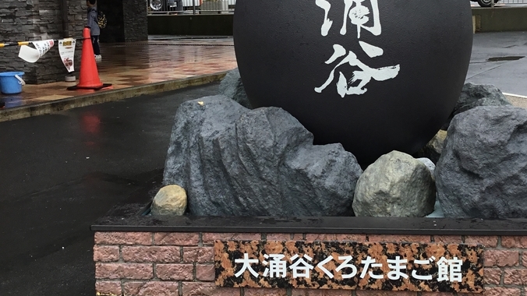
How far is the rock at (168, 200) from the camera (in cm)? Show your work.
Opposite edges: (152, 200), (187, 200)
True span ≈ 13.8 cm
Apparent span = 187 - 152 = 35 px
Focal length ≈ 720 px
Depth = focal length · true span / apparent span = 720 · 13.8 / 35 = 283.9 cm
